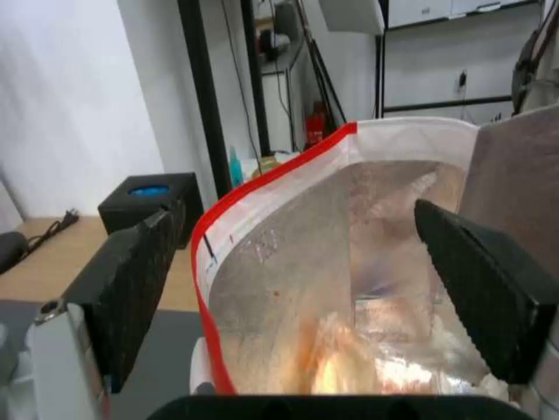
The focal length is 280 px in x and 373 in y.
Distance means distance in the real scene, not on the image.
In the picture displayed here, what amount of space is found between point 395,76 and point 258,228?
8.840 ft

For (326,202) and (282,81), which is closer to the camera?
(326,202)

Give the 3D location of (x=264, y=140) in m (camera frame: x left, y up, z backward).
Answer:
(0.074, 0.252, -1.373)

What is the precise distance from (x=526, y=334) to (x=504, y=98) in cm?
309.6

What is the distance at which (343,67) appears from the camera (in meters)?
2.598

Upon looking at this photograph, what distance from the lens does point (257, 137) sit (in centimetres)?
138.0

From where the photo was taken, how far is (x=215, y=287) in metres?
0.195

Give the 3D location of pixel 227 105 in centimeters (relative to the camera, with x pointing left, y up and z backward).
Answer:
(19.8, 29.6, -107.7)

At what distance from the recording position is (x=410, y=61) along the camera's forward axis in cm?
245.5

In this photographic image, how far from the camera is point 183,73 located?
0.806m

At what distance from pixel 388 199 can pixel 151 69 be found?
25.48 inches

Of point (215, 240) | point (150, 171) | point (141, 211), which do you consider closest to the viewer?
point (215, 240)

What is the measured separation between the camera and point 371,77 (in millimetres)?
2583

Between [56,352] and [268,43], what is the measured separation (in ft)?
6.344

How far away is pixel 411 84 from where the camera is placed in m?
2.527

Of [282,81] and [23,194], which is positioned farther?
[282,81]

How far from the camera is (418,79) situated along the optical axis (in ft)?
8.201
